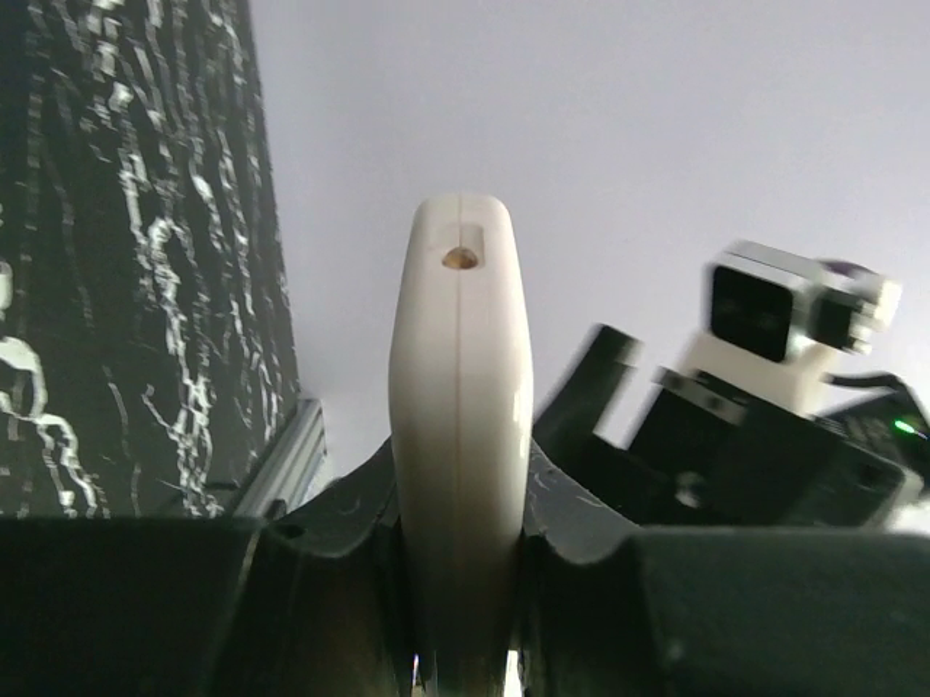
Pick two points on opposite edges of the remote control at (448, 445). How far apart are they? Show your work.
Physical size ≈ 1.7 cm
Edges: (393, 445), (529, 445)
Size in pixels = 529 - 393 = 136 px
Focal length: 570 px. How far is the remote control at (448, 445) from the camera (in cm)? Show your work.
Distance = focal length · physical size / size in pixels = 570 · 1.7 / 136 = 7.1 cm
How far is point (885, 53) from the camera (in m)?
0.618
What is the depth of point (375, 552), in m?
0.067
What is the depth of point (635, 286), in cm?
70.5
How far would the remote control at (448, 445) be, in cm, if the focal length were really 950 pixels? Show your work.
Distance = focal length · physical size / size in pixels = 950 · 1.7 / 136 = 11.9 cm
